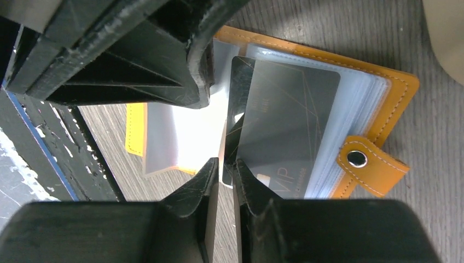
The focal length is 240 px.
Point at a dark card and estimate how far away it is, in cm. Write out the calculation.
Position in the image: (282, 93)
Edge pixels: (227, 121), (321, 136)
Size in the image = √((321 − 227)² + (136 − 121)²) = 95 px
Physical size ≈ 5.3 cm
Distance from the camera = focal length × physical size ÷ size in the image = 240 × 5.3 ÷ 95 = 13.4 cm
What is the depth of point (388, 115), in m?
0.11
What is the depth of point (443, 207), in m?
0.13
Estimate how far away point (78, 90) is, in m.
0.09
